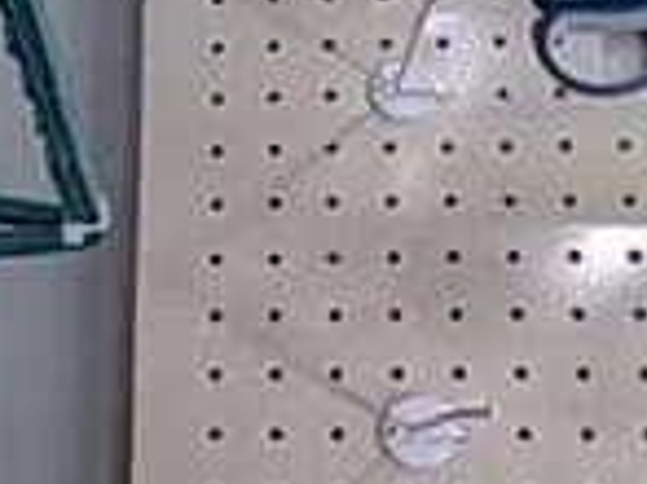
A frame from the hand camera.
Question: What's the camera's distance to pixel column 451, row 72? A rough figure will do. Tell me briefly.
Answer: Looks like 0.51 m.

Question: Less than 0.9 m from the camera: is that where pixel column 195, row 253 is?
Answer: yes

Question: in the picture how much farther away pixel column 129, row 6 is than pixel column 393, row 429
A rough figure will do. Tell me briefly.
Answer: Around 0.10 m deeper.

